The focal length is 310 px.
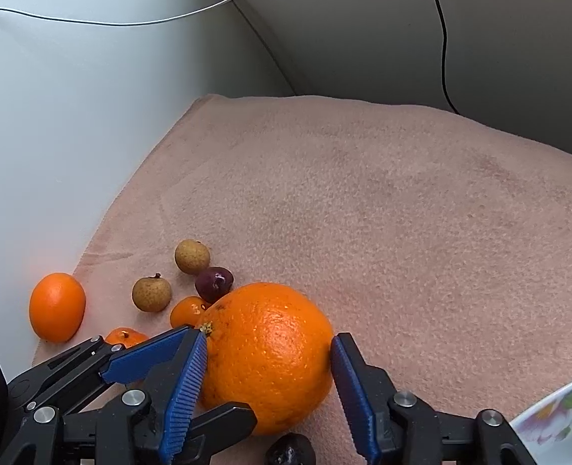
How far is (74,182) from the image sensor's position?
0.28 meters

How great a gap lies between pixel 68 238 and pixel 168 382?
300 mm

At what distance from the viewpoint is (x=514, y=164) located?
14.4cm

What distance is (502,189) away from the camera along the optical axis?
142 millimetres

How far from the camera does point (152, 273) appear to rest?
0.24 meters

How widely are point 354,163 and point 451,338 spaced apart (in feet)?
0.40

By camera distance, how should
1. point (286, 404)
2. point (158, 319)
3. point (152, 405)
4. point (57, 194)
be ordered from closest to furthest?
1. point (152, 405)
2. point (286, 404)
3. point (158, 319)
4. point (57, 194)

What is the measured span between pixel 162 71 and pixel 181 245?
0.24 meters

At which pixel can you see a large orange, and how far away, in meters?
(269, 360), 0.108 meters

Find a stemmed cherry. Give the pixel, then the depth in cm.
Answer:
(290,457), 10.8 cm

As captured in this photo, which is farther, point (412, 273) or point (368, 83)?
point (368, 83)

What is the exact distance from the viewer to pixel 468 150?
6.39 inches

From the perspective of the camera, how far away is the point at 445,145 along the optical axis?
171mm

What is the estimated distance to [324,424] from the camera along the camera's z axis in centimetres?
12.8

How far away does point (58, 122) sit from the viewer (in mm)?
244

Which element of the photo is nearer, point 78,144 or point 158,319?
point 158,319

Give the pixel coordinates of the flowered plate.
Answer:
[566, 396]

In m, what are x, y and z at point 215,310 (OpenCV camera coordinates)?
(-0.030, 0.033, 0.128)

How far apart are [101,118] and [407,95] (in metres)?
0.36

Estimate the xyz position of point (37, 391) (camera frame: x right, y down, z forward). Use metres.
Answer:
(-0.130, 0.081, 0.107)
